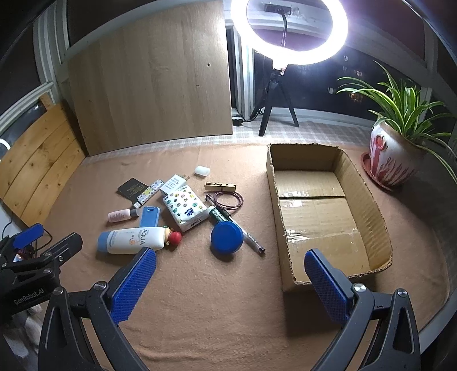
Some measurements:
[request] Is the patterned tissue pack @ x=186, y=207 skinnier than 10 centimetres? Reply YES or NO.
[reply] YES.
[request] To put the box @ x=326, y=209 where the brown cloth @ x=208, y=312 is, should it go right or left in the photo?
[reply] Left.
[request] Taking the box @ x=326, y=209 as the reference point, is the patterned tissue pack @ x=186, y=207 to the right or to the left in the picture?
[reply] Left.
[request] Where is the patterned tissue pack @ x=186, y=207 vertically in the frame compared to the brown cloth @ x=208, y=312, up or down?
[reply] Up.
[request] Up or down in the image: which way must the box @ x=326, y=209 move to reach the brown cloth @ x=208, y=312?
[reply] Down.
